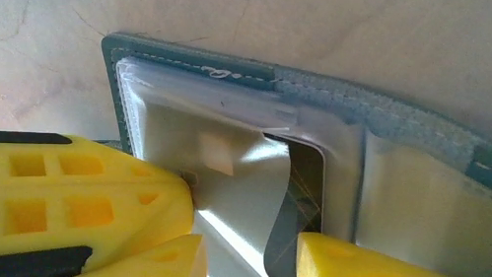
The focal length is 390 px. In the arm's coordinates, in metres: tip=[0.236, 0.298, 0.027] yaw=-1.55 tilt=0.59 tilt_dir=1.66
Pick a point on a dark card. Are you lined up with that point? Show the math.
Dark card: at (307, 179)
Going straight down, the gripper lands at: (268, 231)
Gap right in the image ≈ 0.009 m
Gap up in the image ≈ 0.021 m
Image right, in the arm's axes = (cos(yaw), sin(yaw)) = (cos(-1.55), sin(-1.55)) = (0.021, -1.000)
Image up, in the arm's axes = (-sin(yaw), cos(yaw)) = (1.000, 0.021)
Move = gap right · image right + gap up · image up = 0.009 · (0.021, -1.000) + 0.021 · (1.000, 0.021) = (0.021, -0.009) m
New position = tip + move = (0.236, 0.298) + (0.021, -0.009) = (0.257, 0.289) m
Distance to move = √(0.021² + (-0.009)²) = 0.023 m
Lined up (within 0.02 m)? 0.023 ≥ 0.02, so no
